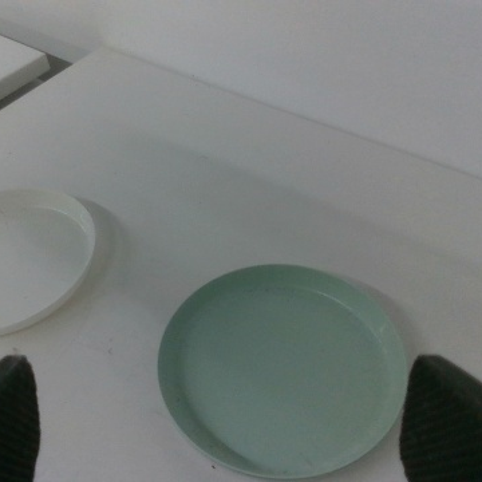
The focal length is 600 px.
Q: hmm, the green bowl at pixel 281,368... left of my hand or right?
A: right
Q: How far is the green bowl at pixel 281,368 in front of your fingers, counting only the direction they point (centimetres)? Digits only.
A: 31.3
